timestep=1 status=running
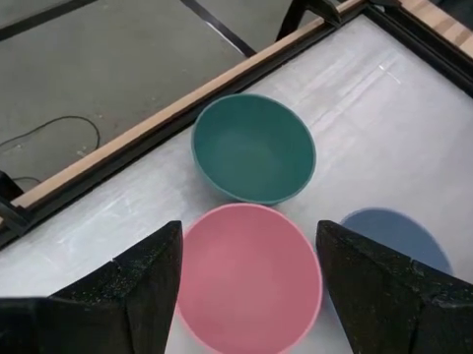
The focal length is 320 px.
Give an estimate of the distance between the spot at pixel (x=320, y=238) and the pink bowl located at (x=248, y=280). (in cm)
distance from the spot at pixel (x=320, y=238) to the pink bowl located at (x=248, y=280) is roughly 28.1 cm
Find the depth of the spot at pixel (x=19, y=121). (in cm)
The depth of the spot at pixel (x=19, y=121) is 114.4 cm.
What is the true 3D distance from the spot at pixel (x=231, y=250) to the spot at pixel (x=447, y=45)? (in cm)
Going straight from the spot at pixel (x=231, y=250) to the spot at pixel (x=447, y=45) covers 62.7 cm.
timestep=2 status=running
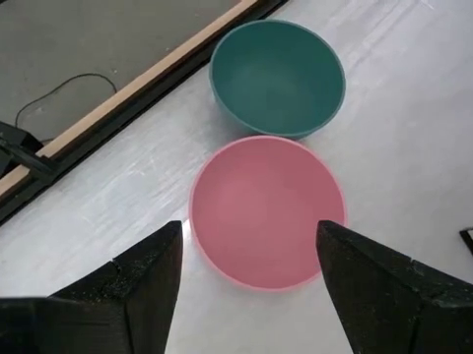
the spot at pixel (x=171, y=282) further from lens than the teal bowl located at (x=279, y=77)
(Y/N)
N
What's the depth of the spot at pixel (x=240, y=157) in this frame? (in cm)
The estimated depth of the spot at pixel (x=240, y=157) from the camera is 33.6 cm.
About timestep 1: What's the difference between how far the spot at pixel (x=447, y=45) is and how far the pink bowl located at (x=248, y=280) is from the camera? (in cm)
Along the viewing axis, the spot at pixel (x=447, y=45) lies beyond the pink bowl located at (x=248, y=280) by 29.4 cm.
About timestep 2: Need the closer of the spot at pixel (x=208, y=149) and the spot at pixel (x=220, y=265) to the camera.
Comparing the spot at pixel (x=208, y=149) with the spot at pixel (x=220, y=265), the nearer to the camera is the spot at pixel (x=220, y=265).
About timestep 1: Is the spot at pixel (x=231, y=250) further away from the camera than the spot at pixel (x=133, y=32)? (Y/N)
N
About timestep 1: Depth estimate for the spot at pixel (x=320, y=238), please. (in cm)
From where the picture was taken, the spot at pixel (x=320, y=238) is about 10.4 cm away.
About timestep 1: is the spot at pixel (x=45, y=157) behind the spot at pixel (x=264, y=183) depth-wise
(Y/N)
Y
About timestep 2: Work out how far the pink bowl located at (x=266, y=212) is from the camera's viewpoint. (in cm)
The camera is separated from the pink bowl located at (x=266, y=212) by 36.5 cm.
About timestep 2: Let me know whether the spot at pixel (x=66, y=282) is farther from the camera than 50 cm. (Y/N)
N
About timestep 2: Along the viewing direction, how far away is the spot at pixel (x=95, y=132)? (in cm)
The camera depth at the spot at pixel (x=95, y=132) is 38.1 cm.
